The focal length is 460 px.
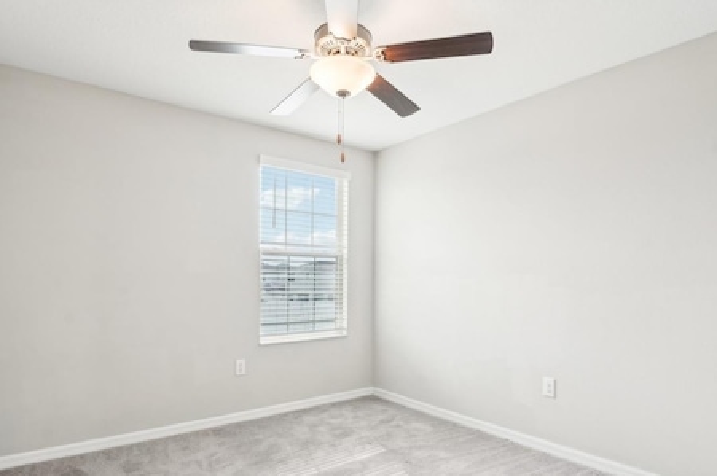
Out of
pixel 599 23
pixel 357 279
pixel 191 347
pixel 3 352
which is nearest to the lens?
pixel 599 23

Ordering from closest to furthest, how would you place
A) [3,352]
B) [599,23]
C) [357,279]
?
[599,23] → [3,352] → [357,279]

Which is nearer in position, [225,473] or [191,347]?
[225,473]

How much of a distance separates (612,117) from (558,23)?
0.79 metres

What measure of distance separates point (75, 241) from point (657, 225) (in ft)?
11.8

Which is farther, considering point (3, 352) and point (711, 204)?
point (3, 352)

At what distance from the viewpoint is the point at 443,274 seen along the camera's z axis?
12.7 feet

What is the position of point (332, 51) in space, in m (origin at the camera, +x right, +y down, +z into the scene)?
(-0.11, -0.82, 2.12)

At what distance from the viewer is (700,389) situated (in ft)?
7.62

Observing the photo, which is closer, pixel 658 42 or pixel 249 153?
pixel 658 42

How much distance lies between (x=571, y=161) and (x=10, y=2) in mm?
3183

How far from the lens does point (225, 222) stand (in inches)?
146

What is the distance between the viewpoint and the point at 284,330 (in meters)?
4.01

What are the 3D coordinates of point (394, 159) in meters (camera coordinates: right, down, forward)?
(0.35, -0.73, 4.46)

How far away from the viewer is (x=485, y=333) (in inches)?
137

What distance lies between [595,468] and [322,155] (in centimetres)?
323

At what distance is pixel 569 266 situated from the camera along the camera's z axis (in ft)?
9.76

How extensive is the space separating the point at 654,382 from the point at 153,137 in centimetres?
364

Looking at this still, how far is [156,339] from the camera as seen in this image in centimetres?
334

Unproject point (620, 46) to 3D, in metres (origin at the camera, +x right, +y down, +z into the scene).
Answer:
(1.45, -1.05, 2.59)

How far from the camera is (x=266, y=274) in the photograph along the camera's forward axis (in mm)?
3947

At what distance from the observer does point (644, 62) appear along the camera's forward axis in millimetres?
2688

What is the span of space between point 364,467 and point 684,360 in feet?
6.32
